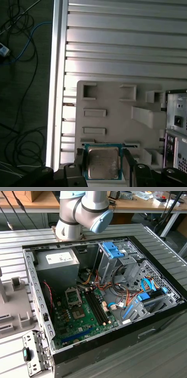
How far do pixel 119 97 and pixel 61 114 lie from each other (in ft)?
0.51

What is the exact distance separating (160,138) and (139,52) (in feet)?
0.76

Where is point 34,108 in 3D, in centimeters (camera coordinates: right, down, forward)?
(-47.3, 11.7, 122.5)

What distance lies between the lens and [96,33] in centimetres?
40.2

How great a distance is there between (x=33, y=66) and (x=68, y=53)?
3.065 ft

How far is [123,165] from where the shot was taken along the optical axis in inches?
5.55

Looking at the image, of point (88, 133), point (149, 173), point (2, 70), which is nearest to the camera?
point (149, 173)

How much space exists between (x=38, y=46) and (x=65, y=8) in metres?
0.92

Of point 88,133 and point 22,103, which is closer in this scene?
point 88,133

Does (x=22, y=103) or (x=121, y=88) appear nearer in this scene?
(x=121, y=88)

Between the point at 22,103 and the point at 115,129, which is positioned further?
the point at 22,103

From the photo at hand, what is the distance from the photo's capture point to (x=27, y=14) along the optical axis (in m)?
1.23

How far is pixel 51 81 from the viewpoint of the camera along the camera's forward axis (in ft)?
1.30

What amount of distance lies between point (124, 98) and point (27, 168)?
119.3 cm

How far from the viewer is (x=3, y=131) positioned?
3.996 ft

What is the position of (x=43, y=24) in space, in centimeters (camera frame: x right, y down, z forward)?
(-40.5, -55.1, 123.0)

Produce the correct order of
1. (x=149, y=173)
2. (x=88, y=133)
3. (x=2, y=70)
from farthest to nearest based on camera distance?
1. (x=2, y=70)
2. (x=88, y=133)
3. (x=149, y=173)

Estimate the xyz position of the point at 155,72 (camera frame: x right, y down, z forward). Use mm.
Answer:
(162, -55, 404)

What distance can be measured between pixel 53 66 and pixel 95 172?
1.001ft

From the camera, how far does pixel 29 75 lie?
1226 mm

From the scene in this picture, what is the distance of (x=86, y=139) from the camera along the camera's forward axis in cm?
38.8

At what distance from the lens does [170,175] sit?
0.330 feet

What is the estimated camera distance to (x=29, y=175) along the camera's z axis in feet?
0.32
